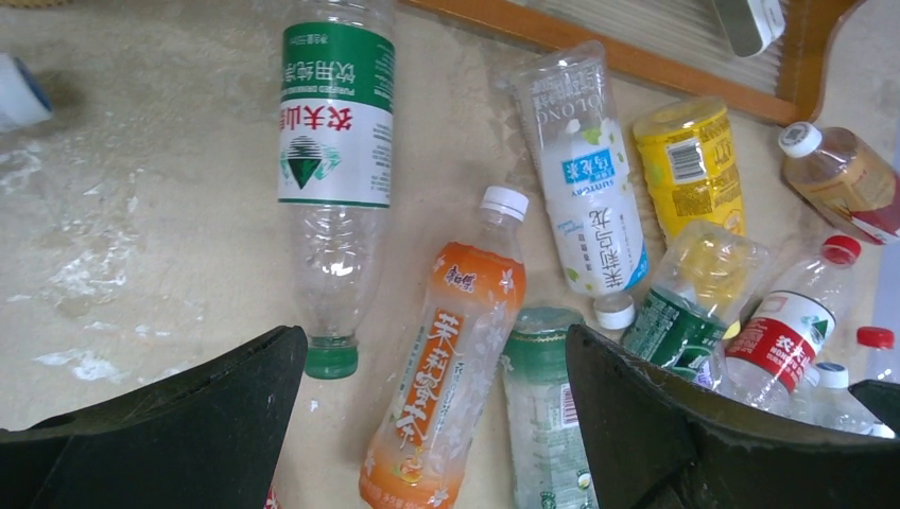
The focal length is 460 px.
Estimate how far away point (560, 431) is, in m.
0.313
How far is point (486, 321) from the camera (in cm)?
27.8
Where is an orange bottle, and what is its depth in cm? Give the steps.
Position in the image: (468, 298)
Edges: (415, 340), (495, 367)
Span in pixels = sqrt((495 - 415)^2 + (367 - 340)^2) = 84 px
Actual span: about 5.3 cm
Distance from the camera = focal length * actual span / span in pixels = 460 * 5.3 / 84 = 29.0 cm
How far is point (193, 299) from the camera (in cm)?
26.9
